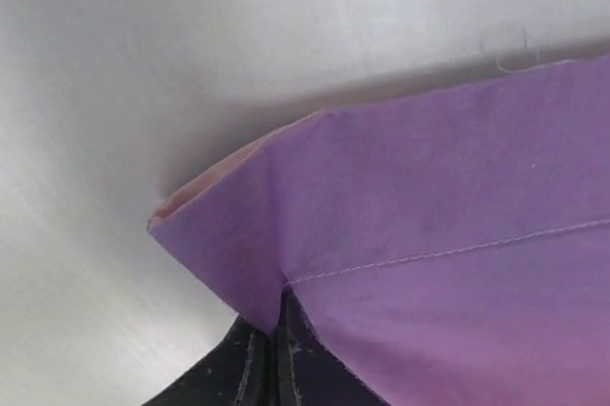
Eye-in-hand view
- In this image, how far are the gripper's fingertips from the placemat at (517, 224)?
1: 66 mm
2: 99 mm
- 1
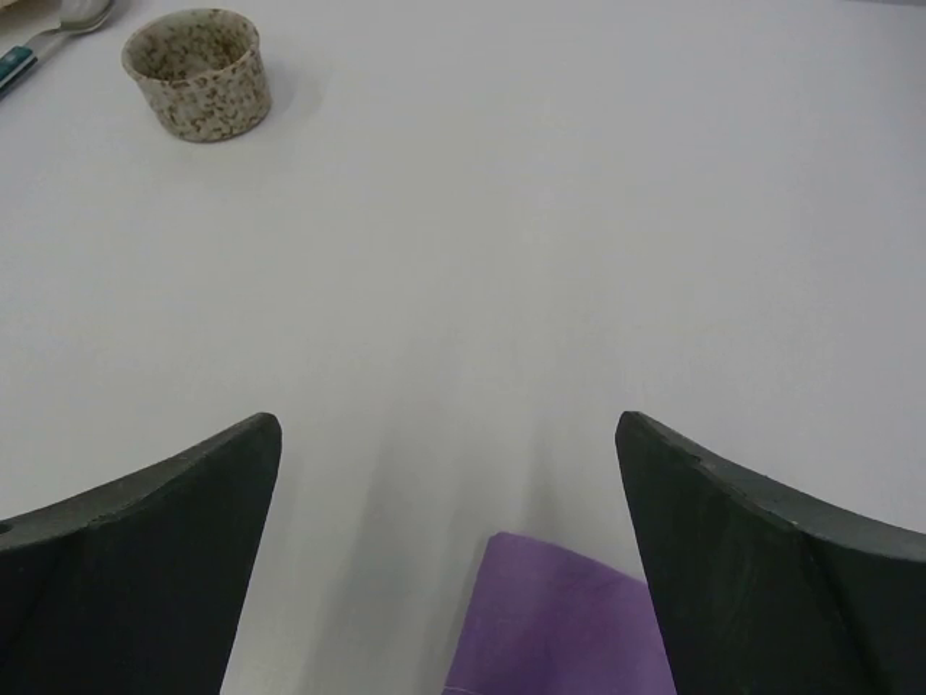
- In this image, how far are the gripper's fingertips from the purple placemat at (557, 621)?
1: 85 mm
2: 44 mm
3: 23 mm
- 1
